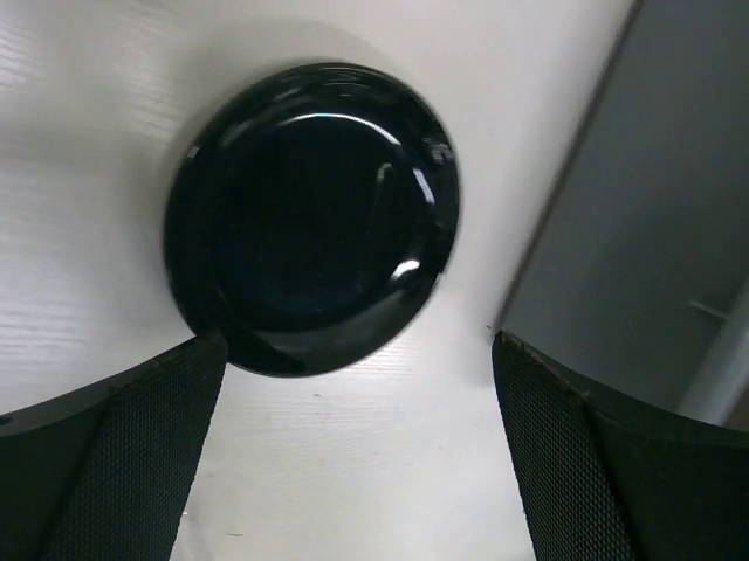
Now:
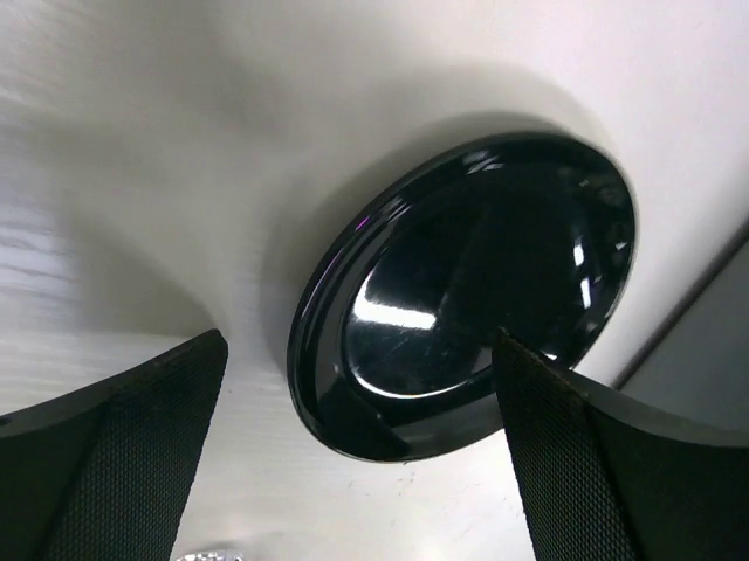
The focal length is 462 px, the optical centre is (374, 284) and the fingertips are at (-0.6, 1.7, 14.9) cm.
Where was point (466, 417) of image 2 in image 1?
[353, 328]
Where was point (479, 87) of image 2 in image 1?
[272, 36]
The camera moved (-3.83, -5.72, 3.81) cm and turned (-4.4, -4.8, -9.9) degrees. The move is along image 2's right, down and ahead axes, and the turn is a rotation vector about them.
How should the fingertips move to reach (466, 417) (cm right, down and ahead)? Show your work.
In image 1: (353, 328)
Lens distortion: small
Corrected for the turn = (353, 328) rotated by (4.4, 4.8, 9.9) degrees = (387, 292)
Shift in y = 292 - 417 = -125 px
Pixels from centre = 292 - 284 = 8 px
Depth = (focal length * move down - pixels from centre * move ahead) / shift = (462 * (-5.72) - 8 * 3.81) / (-125) = (-2642.64 - 30.48) / (-125) = -2673.12 / (-125) = 21.4 cm
Right of the camera = (x - centre x) * depth / focal length = (466 - 374) * 21.4 / 462 = 4.3 cm
Down from the camera = (y - centre y) * depth / focal length = (417 - 284) * 21.4 / 462 = 6.2 cm
From the fingertips = (right, down, depth) - fingertips = (4.3, 6.2, 21.4) - (-0.6, 1.7, 14.9) = (4.9, 4.5, 6.5) cm
Between the fingers? no
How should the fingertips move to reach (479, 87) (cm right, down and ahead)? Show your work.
In image 1: (272, 36)
Lens distortion: small
Corrected for the turn = (272, 36) rotated by (4.4, 4.8, 9.9) degrees = (357, -20)
Shift in x = 357 - 479 = -122 px
Pixels from centre = 357 - 374 = -17 px
Depth = (focal length * move right - pixels from centre * move ahead) / shift = (462 * (-3.83) - (-17) * 3.81) / (-122) = (-1769.46 - (-64.77)) / (-122) = -1704.69 / (-122) = 14.0 cm
Right of the camera = (x - centre x) * depth / focal length = (479 - 374) * 14.0 / 462 = 3.2 cm
Down from the camera = (y - centre y) * depth / focal length = (87 - 284) * 14.0 / 462 = -6.0 cm
From the fingertips = (right, down, depth) - fingertips = (3.2, -6.0, 14.0) - (-0.6, 1.7, 14.9) = (3.8, -7.7, -0.9) cm
Between the fingers? no
